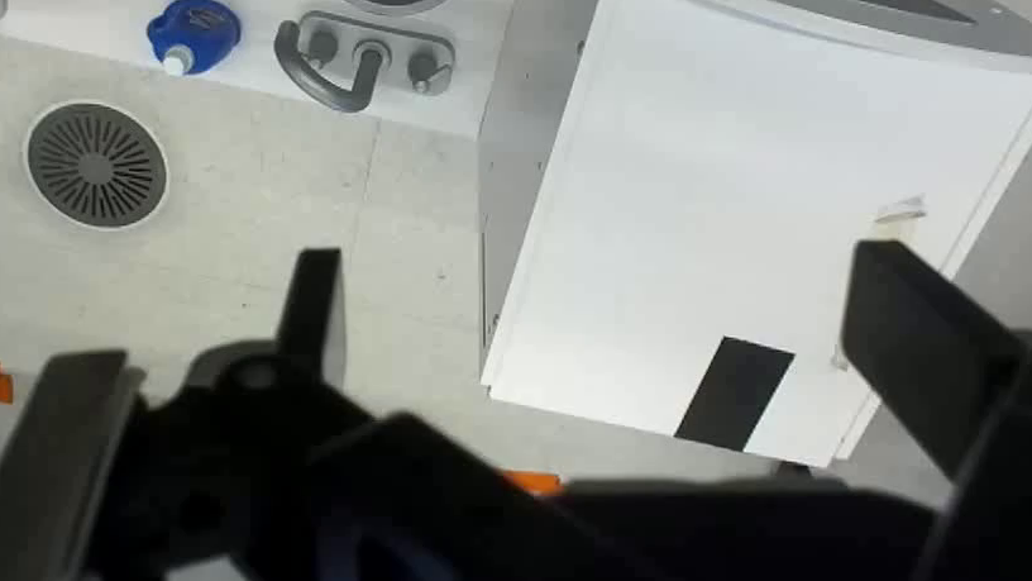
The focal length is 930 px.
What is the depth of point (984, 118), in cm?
49.0
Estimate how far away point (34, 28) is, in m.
0.924
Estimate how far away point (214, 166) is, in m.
1.477
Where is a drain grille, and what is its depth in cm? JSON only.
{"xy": [98, 171], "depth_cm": 149.8}
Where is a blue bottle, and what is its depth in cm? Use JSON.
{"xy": [194, 34], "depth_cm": 82.0}
